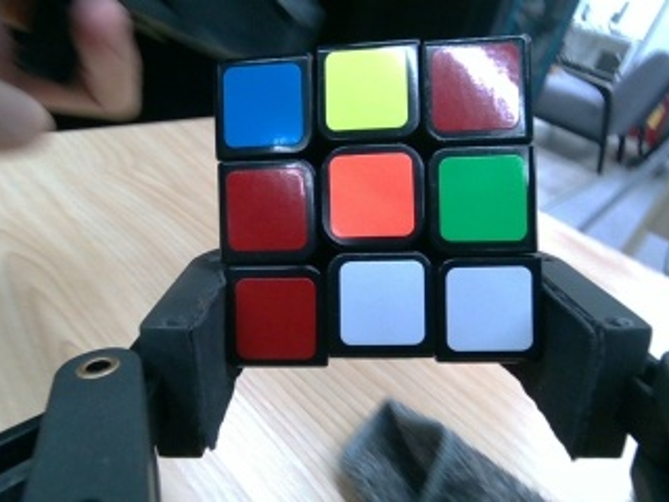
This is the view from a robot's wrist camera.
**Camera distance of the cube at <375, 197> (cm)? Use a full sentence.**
The picture puts the cube at <375, 197> at a depth of 8.4 cm.

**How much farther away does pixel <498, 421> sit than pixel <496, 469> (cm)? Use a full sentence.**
Taking pixel <496, 469> as the reference, pixel <498, 421> is farther away by 6.6 cm.

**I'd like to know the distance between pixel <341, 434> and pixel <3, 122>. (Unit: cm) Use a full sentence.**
The segment joining pixel <341, 434> and pixel <3, 122> has a length of 18.6 cm.

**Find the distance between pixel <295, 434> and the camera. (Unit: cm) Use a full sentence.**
Relative to the camera, pixel <295, 434> sits at a depth of 21.8 cm.

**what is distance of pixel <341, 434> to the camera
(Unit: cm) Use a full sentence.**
The camera sees pixel <341, 434> at a depth of 22.3 cm.

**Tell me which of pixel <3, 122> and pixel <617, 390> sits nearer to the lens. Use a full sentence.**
Looking at pixel <3, 122> and pixel <617, 390>, what sits nearer the lens is pixel <617, 390>.

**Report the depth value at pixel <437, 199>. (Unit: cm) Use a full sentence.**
From the lens, pixel <437, 199> is about 8.3 cm away.

